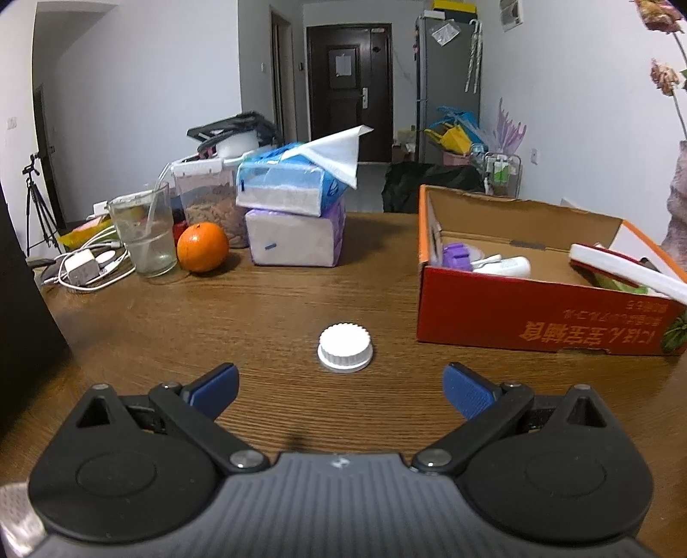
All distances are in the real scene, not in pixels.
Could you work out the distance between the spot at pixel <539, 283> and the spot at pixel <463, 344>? Roughly 0.080 m in a straight line.
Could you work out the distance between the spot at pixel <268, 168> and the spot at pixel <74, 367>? Roughly 0.288 m in a straight line.
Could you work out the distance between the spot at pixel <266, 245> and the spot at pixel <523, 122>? Roughly 1.978 m in a straight line.
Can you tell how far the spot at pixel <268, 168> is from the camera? 0.316 m or so.
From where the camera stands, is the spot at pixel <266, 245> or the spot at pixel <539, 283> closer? the spot at pixel <539, 283>
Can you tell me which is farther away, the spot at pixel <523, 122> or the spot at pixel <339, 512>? The spot at pixel <523, 122> is the more distant one.
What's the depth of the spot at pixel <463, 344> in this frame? Estimated at 0.247 m.
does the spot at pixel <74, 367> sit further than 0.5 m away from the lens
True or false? False.
